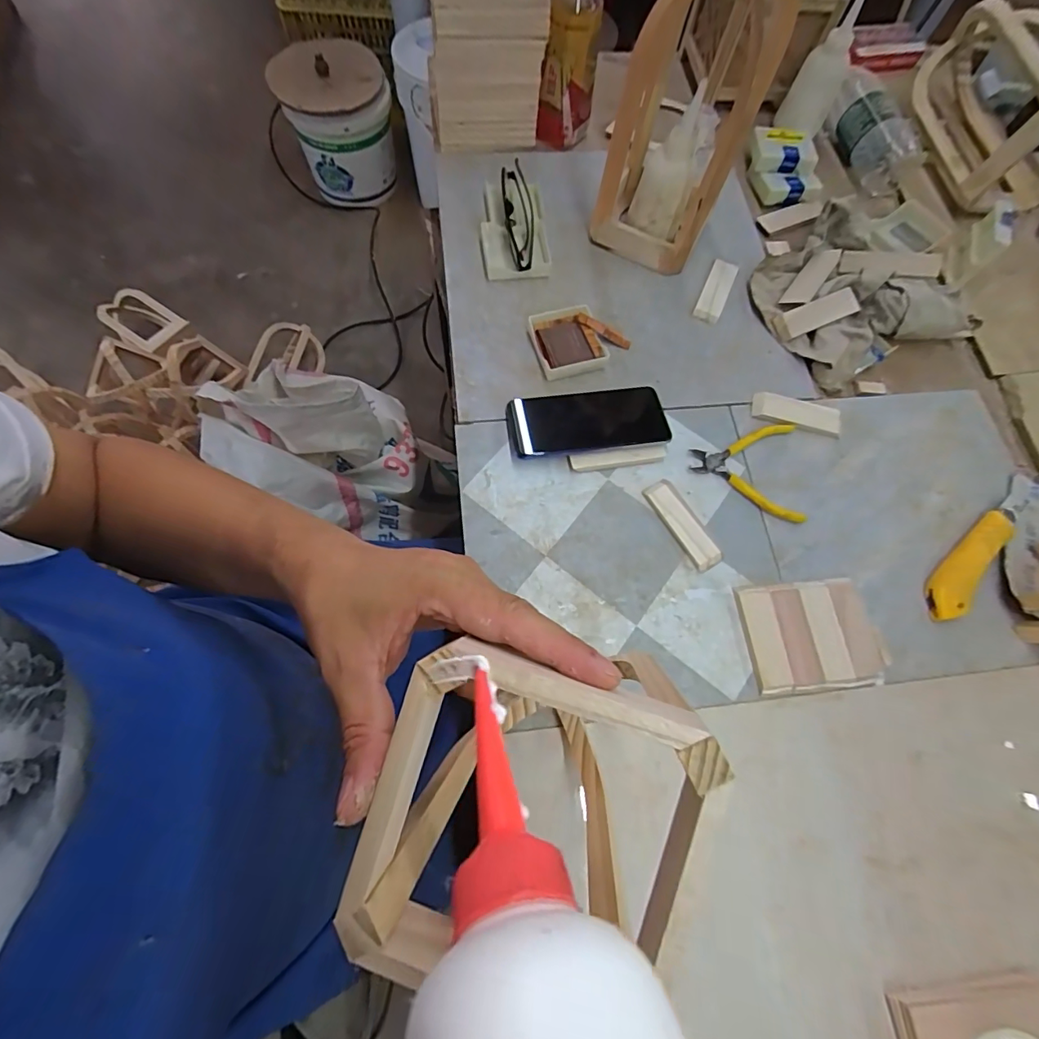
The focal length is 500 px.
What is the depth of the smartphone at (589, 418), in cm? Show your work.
Edges: (507, 430), (665, 414)
Physical span across the line of sight ≈ 16.6 cm
Span in the image = √((665 − 507)² + (430 − 414)²) = 159 px
Depth = focal length × physical span ÷ span in the image = 500 × 16.6 ÷ 159 = 52.2 cm
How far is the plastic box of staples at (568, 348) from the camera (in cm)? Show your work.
Edges: (535, 355), (598, 337)
Physical span across the line of sight ≈ 7.2 cm
Span in the image = √((598 − 535)² + (355 − 337)²) = 66 px
Depth = focal length × physical span ÷ span in the image = 500 × 7.2 ÷ 66 = 54.5 cm
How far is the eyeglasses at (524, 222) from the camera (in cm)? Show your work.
Edges: (514, 159), (524, 272)
Physical span across the line of sight ≈ 13.3 cm
Span in the image = √((524 − 514)² + (272 − 159)²) = 113 px
Depth = focal length × physical span ÷ span in the image = 500 × 13.3 ÷ 113 = 58.8 cm
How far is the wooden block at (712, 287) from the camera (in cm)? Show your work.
Edges: (728, 262), (703, 320)
Physical span across the line of sight ≈ 7.5 cm
Span in the image = √((728 − 703)² + (320 − 262)²) = 63 px
Depth = focal length × physical span ÷ span in the image = 500 × 7.5 ÷ 63 = 59.5 cm
